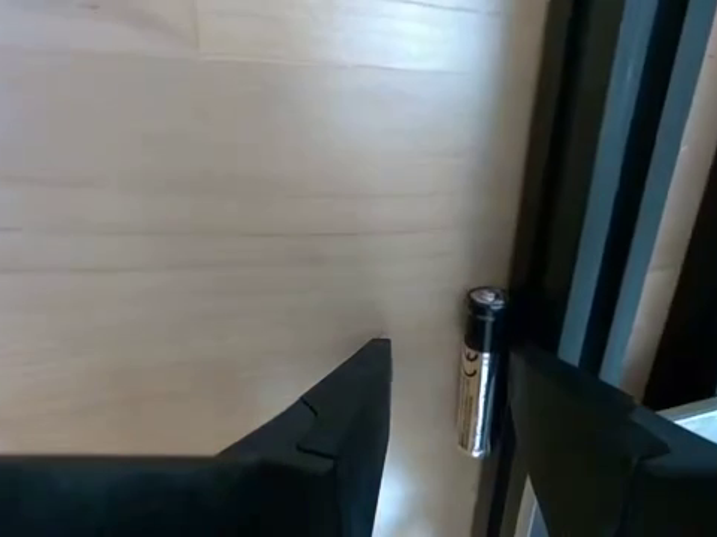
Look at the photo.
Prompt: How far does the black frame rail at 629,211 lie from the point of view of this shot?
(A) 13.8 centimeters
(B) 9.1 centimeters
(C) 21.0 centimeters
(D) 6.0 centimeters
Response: (B) 9.1 centimeters

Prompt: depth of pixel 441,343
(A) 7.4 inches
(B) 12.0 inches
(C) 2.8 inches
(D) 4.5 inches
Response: (D) 4.5 inches

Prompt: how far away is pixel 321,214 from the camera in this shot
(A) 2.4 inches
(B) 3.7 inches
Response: (B) 3.7 inches

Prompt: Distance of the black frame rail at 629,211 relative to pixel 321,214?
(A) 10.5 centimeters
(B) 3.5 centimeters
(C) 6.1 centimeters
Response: (C) 6.1 centimeters

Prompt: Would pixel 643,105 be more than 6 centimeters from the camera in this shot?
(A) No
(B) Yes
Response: (B) Yes

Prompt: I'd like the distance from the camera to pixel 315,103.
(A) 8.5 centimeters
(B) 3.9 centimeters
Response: (A) 8.5 centimeters

